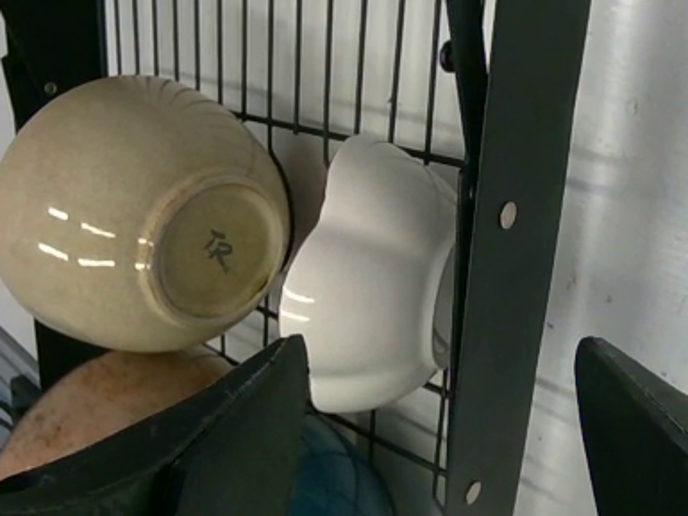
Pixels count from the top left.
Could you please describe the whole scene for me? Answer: Several pieces of rounded, glossy crockery rest against a black wire rack, including a beige one with dark lettering on its base and a white one with a wavy outline. Part of an orange-brown piece and a blue one can be seen below them. Dark gripper fingers reach in from the bottom, and a pale surface is on the right.
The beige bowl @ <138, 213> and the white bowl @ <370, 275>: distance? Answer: Roughly 9.1cm
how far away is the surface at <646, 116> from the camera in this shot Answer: Roughly 21.6cm
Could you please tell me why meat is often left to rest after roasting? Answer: Resting lets the juices settle back through the meat, so less is lost when it is carved.
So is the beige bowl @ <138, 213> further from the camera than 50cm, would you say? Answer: No
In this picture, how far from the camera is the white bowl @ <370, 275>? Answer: Roughly 21.7cm
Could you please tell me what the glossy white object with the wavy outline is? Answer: A white bowl.
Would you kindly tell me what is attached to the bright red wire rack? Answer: The wire rack is black, not red, and a black upright bar with round fasteners runs along it.
